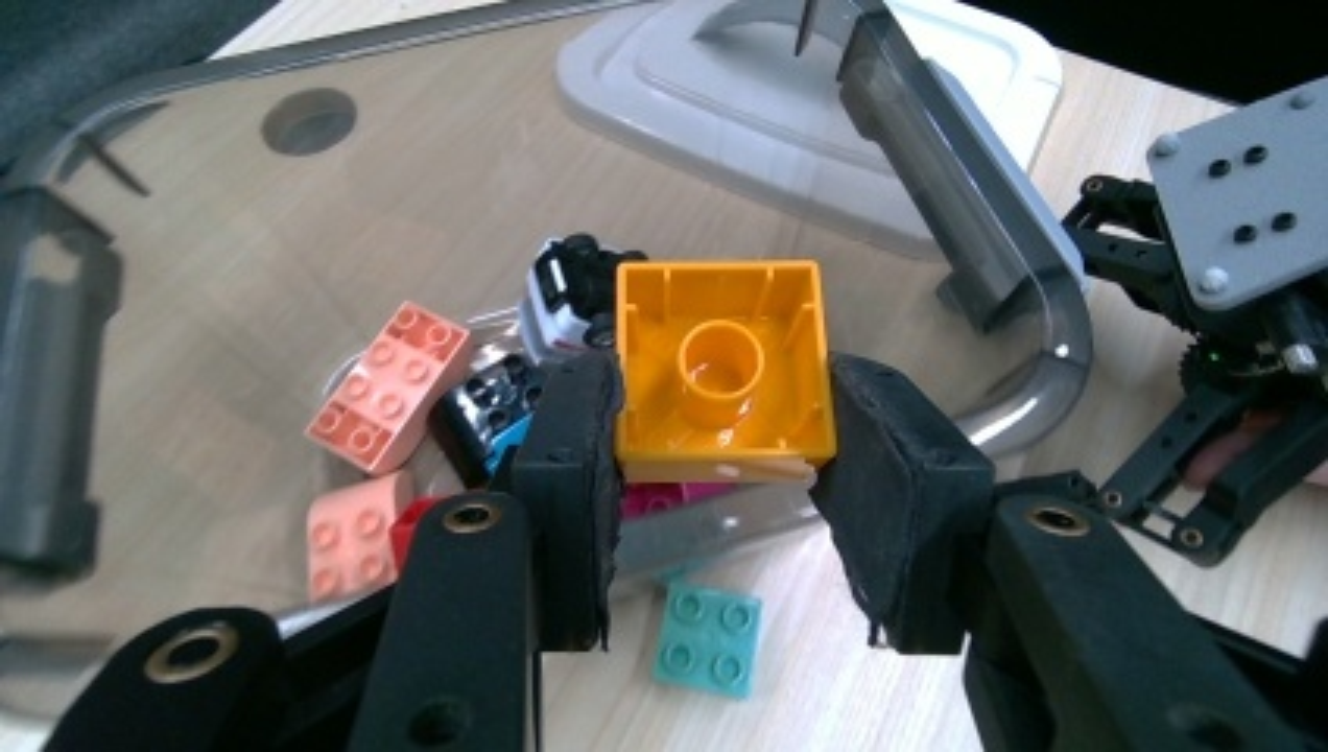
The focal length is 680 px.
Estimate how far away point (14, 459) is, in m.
0.141
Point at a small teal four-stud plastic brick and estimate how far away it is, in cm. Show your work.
Position in the image: (712, 618)
Opposite edges: (700, 686), (719, 591)
Apparent size = sqrt((719 - 700)^2 + (686 - 591)^2) = 97 px
Actual size: about 3.0 cm
Distance from the camera = focal length * actual size / apparent size = 680 * 3.0 / 97 = 21.0 cm
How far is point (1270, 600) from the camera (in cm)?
24.5
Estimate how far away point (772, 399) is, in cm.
10.6
